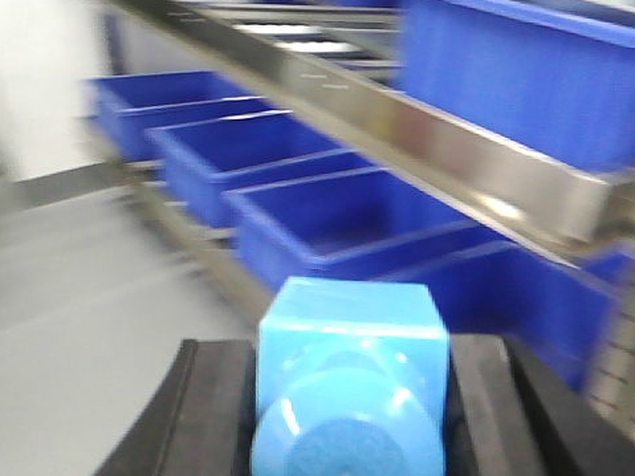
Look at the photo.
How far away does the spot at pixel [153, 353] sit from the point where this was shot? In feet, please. 5.6
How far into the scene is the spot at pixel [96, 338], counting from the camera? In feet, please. 5.8
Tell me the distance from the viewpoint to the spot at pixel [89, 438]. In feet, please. 4.9
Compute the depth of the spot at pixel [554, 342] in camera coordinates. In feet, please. 4.4
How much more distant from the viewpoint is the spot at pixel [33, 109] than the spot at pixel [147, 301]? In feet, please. 1.0
